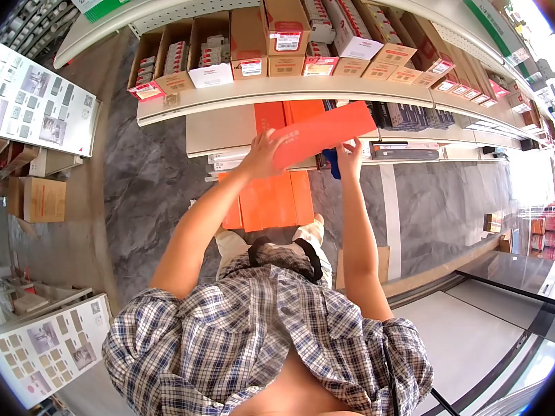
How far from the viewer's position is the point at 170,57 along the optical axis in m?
0.381

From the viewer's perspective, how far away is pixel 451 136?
1.177 meters

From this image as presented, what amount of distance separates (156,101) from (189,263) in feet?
1.419

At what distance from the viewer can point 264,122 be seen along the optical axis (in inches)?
27.36

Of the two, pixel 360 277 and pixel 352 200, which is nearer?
pixel 360 277

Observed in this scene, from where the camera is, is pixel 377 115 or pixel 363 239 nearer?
pixel 363 239

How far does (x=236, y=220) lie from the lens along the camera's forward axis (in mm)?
1173

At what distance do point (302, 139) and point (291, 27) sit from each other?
0.297 m

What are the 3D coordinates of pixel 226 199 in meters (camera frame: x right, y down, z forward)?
(-0.109, -0.017, 0.442)

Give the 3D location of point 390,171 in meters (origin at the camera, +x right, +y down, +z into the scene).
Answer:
(0.888, -0.276, 1.481)

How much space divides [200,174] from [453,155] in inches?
84.83

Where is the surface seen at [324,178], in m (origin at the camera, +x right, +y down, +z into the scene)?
(0.318, -0.198, 1.418)

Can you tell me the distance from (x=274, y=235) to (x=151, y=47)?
129.1cm

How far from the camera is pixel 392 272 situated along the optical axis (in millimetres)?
1503

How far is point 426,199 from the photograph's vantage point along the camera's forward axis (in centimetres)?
152.5

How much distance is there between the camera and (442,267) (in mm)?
1488

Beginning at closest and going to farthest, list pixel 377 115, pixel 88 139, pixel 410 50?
pixel 410 50, pixel 377 115, pixel 88 139

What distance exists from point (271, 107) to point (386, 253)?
1.407 meters

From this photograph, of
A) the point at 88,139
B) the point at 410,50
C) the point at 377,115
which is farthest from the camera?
the point at 88,139

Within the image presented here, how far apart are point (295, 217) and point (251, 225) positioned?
0.263 meters

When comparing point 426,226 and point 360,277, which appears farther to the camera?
point 426,226

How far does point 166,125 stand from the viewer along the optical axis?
139.9 centimetres

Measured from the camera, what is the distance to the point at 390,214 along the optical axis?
4.903ft
